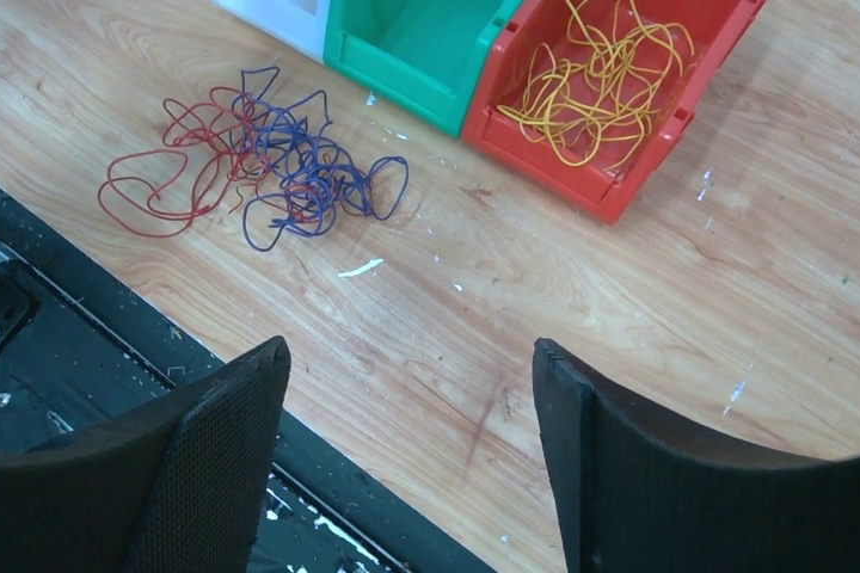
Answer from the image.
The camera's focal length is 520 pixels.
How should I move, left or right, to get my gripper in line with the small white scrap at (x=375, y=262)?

left

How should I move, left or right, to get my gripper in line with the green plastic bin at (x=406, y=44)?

left

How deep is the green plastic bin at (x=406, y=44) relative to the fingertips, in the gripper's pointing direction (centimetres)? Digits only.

32.5

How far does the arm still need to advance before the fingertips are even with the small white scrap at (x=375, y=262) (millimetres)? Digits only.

170

